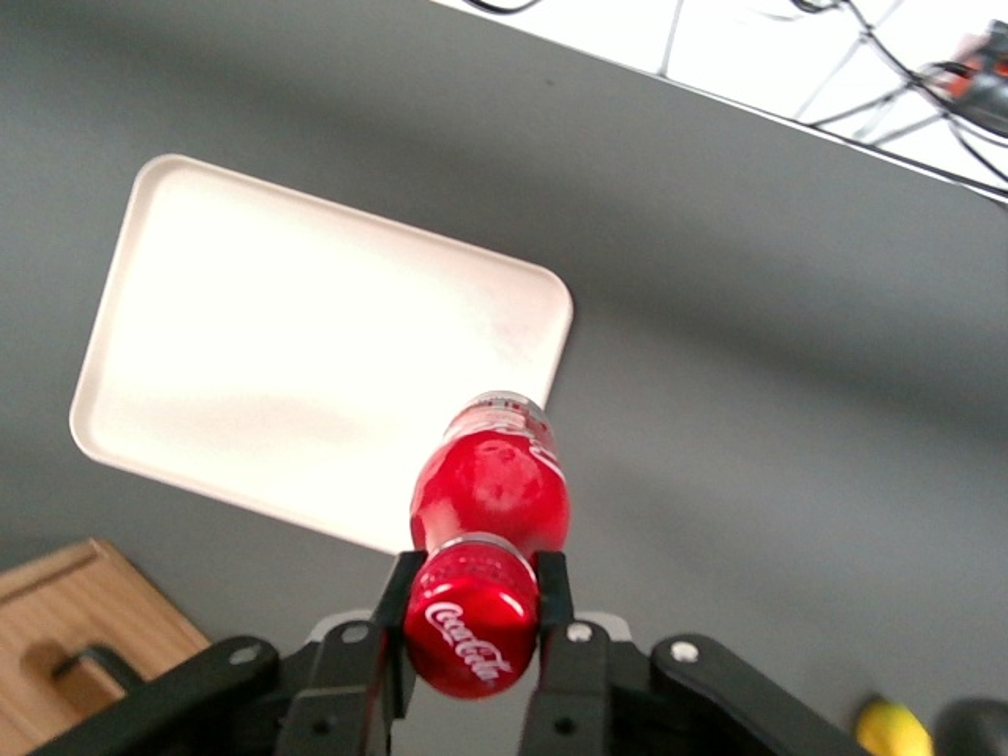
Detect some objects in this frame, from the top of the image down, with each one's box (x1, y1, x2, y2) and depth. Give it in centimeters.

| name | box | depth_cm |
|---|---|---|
| white rectangular tray | [71, 156, 573, 551] | 51.1 |
| wooden box | [0, 540, 208, 756] | 45.4 |

